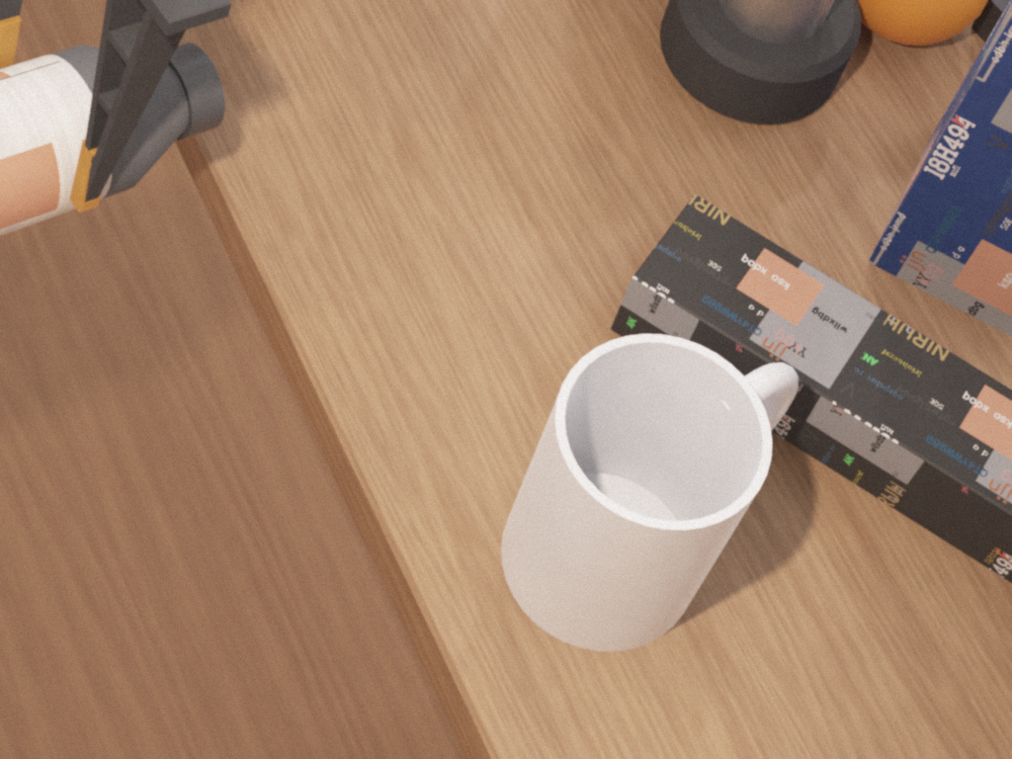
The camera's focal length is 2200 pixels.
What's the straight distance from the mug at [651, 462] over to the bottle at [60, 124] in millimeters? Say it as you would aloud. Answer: Two hundred thirty-five millimetres
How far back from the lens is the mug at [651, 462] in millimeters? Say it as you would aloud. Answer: Seven hundred seventy-one millimetres
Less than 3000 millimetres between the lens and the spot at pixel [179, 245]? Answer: Yes
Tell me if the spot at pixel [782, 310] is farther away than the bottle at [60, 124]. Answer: Yes
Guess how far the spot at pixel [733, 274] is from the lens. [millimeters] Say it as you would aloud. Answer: Seven hundred ninety-eight millimetres
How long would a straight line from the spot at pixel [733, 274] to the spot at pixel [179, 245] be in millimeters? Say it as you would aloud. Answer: Nine hundred forty millimetres
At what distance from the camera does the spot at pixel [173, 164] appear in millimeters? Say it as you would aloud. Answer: One thousand seven hundred eleven millimetres
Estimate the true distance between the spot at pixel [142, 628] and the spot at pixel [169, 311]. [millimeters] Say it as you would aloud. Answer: Two hundred fifty-seven millimetres
